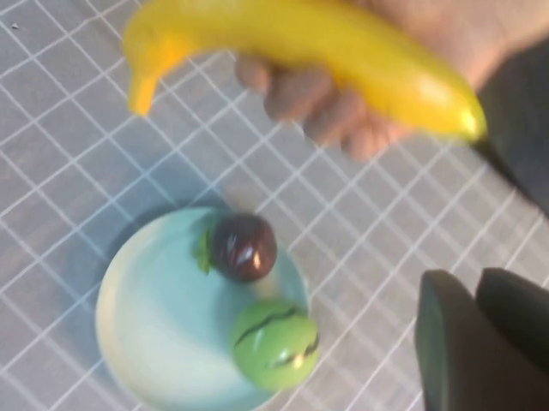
| depth of the spot at pixel (81,269) | 44.8 centimeters. |
| depth of the spot at pixel (81,100) | 48.7 centimeters. |
| depth of the spot at pixel (371,300) | 53.0 centimeters. |
| depth of the spot at pixel (521,287) | 10.5 centimeters. |
| depth of the spot at pixel (387,385) | 50.9 centimeters. |
| depth of the spot at pixel (256,113) | 54.6 centimeters. |
